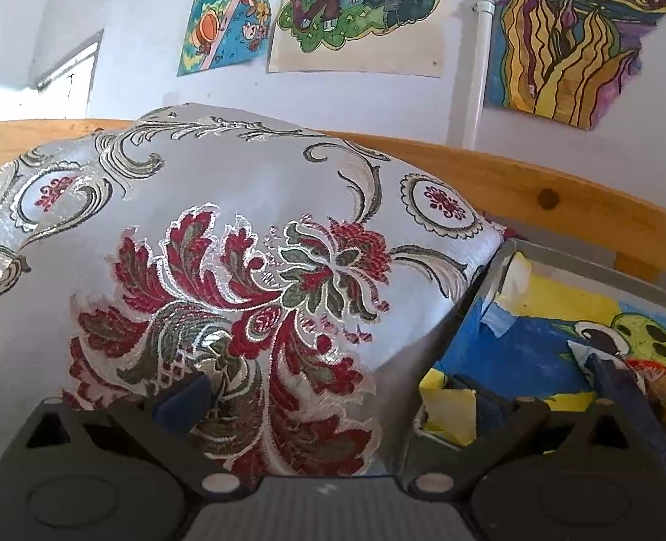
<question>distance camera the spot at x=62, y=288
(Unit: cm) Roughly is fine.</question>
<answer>About 13 centimetres</answer>
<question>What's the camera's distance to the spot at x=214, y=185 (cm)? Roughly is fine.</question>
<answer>About 20 centimetres</answer>
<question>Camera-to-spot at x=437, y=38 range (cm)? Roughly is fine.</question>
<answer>About 36 centimetres</answer>
